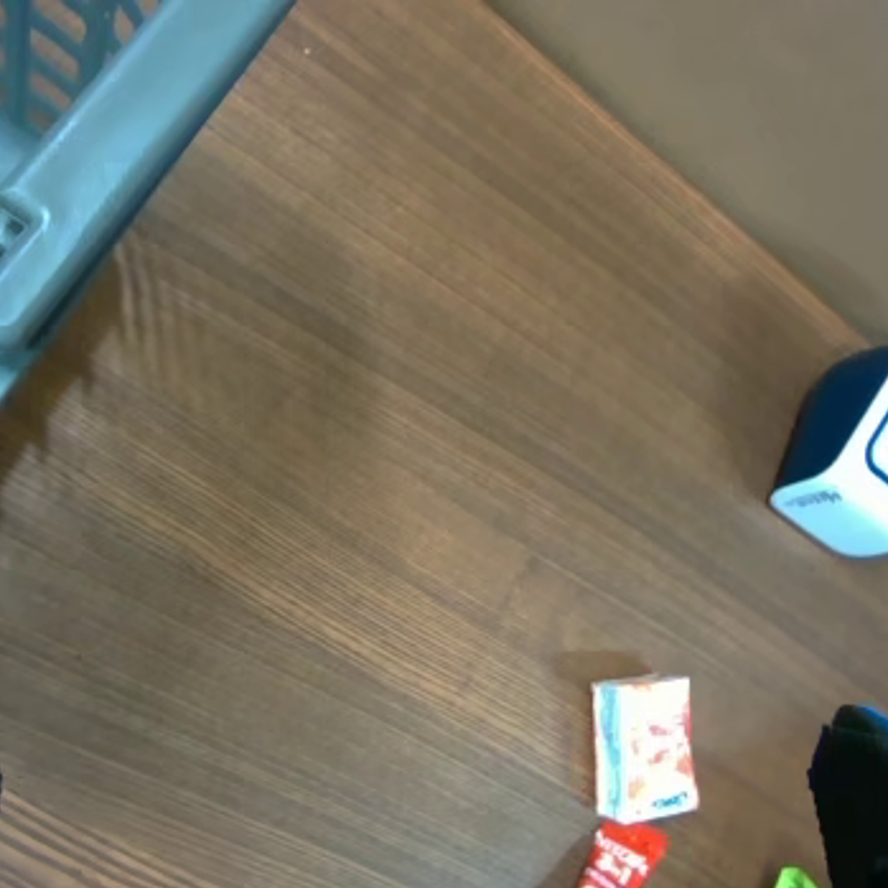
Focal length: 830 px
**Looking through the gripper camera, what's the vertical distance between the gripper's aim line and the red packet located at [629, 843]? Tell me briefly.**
Around 31.3 cm down, I think.

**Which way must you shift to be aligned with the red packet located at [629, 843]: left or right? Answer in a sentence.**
For the red packet located at [629, 843], it's right.

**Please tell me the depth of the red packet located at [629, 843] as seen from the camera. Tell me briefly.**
About 44.9 cm from the camera.

